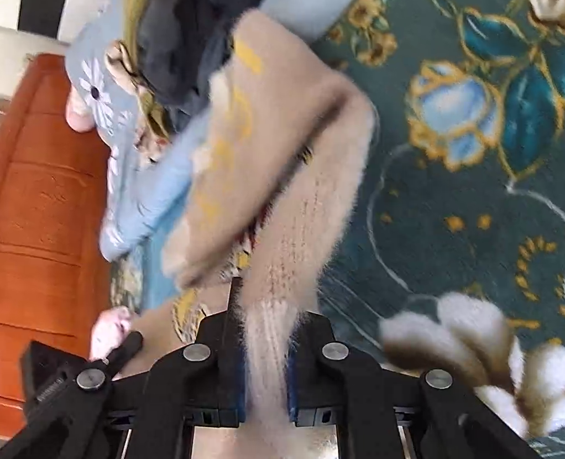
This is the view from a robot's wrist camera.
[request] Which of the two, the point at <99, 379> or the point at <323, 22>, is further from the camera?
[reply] The point at <323, 22>.
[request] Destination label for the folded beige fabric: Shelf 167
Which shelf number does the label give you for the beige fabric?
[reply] Shelf 167
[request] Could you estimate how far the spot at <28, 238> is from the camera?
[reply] Roughly 38.7 inches.
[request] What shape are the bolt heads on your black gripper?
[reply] The bolt heads are round.
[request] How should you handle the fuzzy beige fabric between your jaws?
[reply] Grip firmly and lift it slowly.
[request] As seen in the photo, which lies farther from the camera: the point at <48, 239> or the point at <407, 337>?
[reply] The point at <48, 239>.
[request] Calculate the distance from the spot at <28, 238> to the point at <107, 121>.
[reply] Roughly 20.8 inches.
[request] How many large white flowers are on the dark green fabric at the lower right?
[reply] There is one large white flower there.
